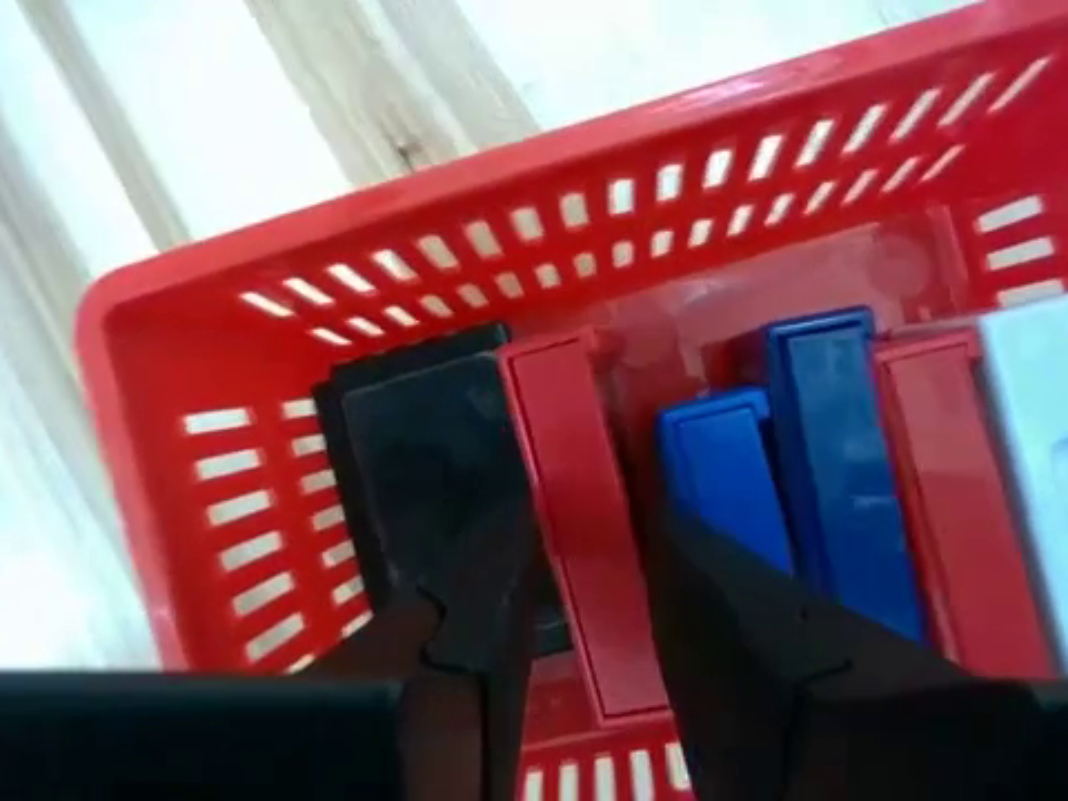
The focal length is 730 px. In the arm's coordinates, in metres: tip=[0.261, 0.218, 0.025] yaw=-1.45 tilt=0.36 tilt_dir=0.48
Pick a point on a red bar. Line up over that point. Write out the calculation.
Red bar: pixel (575, 501)
Going straight down, the gripper lands at: (594, 527)
Gap right in the image ≈ -0.001 m
Gap up in the image ≈ 0.005 m
Image right, in the arm's axes = (cos(yaw), sin(yaw)) = (cos(-1.45), sin(-1.45)) = (0.121, -0.993)
Image up, in the arm's axes = (-sin(yaw), cos(yaw)) = (0.993, 0.121)
Move = gap right × image right + gap up × image up = -0.001 × (0.121, -0.993) + 0.005 × (0.993, 0.121) = (0.005, 0.002) m
New position = tip + move = (0.261, 0.218) + (0.005, 0.002) = (0.266, 0.220) m
Distance to move = √(0.005² + 0.002²) = 0.005 m
Lined up before the move (within 0.02 m)? 0.005 < 0.02, so yes
